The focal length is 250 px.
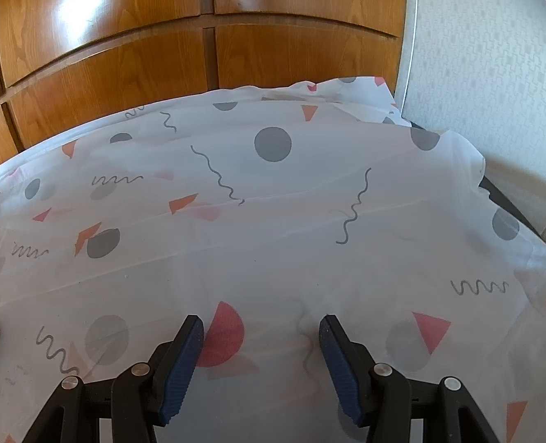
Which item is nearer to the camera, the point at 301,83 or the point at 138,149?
the point at 138,149

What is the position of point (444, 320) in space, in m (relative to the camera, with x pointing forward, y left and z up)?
(0.119, -0.105, -0.056)

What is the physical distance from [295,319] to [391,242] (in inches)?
3.55

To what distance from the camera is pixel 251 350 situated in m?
0.108

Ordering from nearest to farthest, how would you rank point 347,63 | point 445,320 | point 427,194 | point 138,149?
point 445,320
point 427,194
point 138,149
point 347,63

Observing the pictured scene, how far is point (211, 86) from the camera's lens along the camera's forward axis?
0.374 m

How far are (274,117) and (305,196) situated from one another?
13.9 cm

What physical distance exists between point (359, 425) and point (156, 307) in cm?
11.6

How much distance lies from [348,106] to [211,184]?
0.224 meters

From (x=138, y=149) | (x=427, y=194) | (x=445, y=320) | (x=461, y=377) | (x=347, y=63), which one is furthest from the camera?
(x=347, y=63)

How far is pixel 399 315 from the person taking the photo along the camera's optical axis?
12.3 centimetres

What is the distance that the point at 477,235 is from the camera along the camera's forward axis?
0.560ft

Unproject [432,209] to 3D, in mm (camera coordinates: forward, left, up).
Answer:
(189, -139, 14)

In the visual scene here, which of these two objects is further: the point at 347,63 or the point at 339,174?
the point at 347,63

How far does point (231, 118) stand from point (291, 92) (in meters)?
0.143

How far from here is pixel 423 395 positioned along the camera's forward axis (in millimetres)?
58

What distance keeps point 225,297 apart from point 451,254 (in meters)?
0.167

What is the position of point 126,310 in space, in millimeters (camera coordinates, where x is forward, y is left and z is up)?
(120, 83, -48)

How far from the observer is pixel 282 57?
37.0 cm

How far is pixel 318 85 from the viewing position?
35.5 cm

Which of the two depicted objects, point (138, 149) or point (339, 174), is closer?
point (339, 174)

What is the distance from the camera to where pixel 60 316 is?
0.359 feet

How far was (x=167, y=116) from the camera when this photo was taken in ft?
0.867
